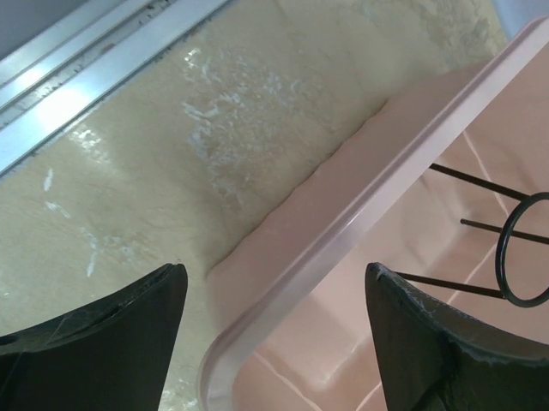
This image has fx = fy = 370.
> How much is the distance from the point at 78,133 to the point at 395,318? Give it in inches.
~9.2 in
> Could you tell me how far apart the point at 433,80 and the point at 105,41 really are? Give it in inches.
~9.9 in
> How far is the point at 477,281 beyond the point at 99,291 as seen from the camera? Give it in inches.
~3.1 in
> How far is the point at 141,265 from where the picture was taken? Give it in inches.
~10.9 in
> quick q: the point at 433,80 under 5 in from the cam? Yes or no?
No
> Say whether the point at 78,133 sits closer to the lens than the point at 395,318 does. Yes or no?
No
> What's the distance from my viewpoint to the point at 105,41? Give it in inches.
~10.0 in
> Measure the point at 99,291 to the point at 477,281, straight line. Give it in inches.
~13.2 in
